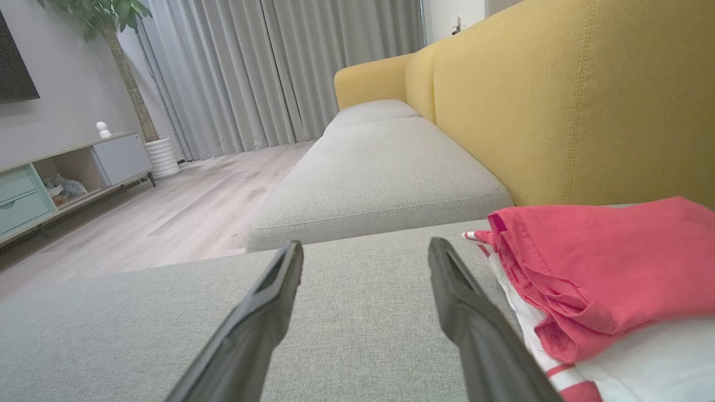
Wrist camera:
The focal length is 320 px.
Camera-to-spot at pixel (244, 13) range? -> ~3.33 m
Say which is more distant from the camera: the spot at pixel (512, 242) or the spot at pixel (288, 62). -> the spot at pixel (288, 62)
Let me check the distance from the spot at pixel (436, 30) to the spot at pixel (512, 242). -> ~2.93 m
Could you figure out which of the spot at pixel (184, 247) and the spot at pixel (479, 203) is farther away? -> the spot at pixel (184, 247)
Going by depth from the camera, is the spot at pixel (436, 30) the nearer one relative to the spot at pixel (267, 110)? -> yes
